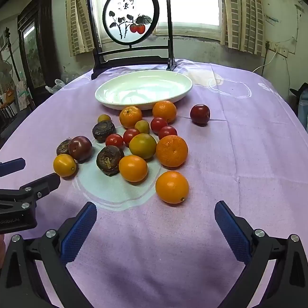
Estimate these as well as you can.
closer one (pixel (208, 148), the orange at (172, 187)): orange at (172, 187)
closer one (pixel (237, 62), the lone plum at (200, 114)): lone plum at (200, 114)
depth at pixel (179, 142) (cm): 19
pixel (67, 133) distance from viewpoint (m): 0.29
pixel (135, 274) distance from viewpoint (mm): 113
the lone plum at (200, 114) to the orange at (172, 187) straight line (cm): 16
